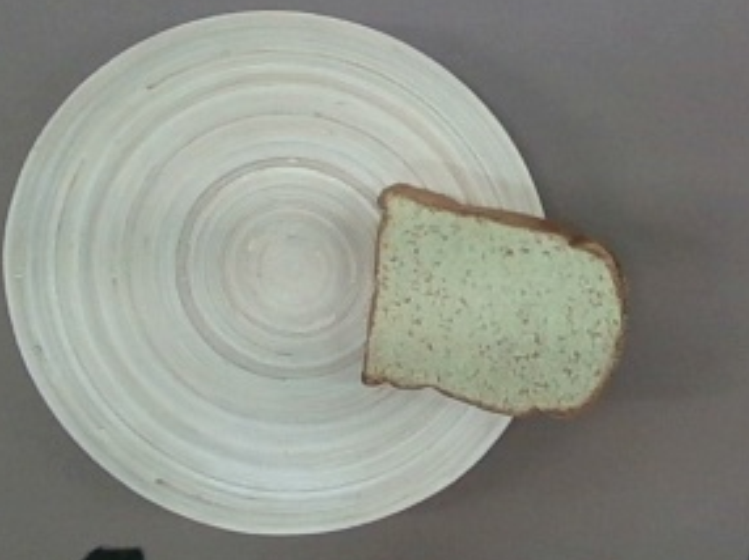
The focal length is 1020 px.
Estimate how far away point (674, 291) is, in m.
0.611
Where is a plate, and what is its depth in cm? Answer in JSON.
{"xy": [189, 215], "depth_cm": 57.4}
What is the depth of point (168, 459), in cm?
58.4
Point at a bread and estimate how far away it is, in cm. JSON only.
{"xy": [498, 307], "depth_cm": 55.1}
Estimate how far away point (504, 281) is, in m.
0.548
